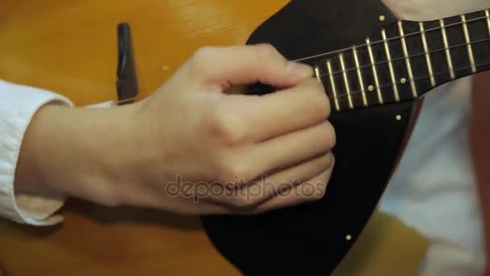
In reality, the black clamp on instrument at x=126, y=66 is 11 mm wide.
